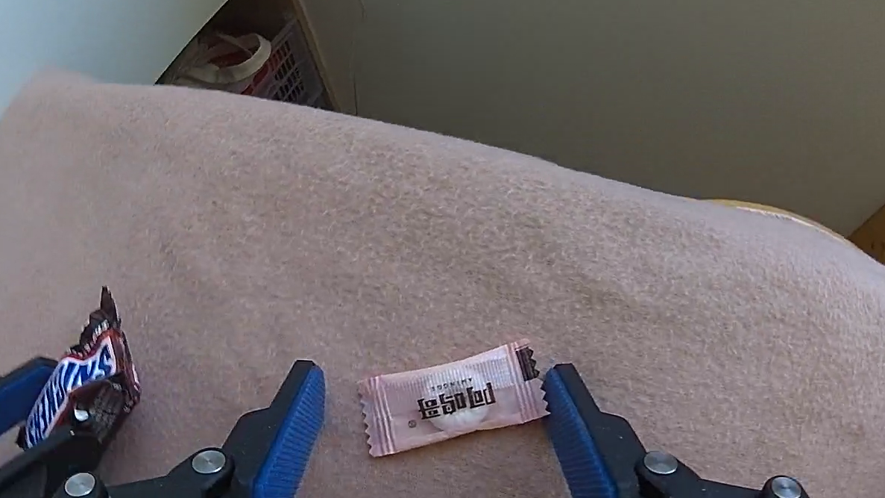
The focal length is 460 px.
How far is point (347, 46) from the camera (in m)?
0.612
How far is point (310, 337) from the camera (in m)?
0.127
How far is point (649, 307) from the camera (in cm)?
11.7
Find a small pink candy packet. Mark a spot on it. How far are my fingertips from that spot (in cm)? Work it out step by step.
Where the fingertips would meet: at (432, 382), depth ≈ 12.9 cm
Small pink candy packet: at (494, 389), depth ≈ 11.3 cm
Forward = object depth - fingertip depth = 11.3 - 12.9 = -1.6 cm
Right of the fingertips ≈ 1.6 cm
Down from the fingertips ≈ -0.2 cm
Total distance = √(forward² + right² + down²) = √((-1.6)² + 1.6² + (-0.2)²) = 2.3 cm
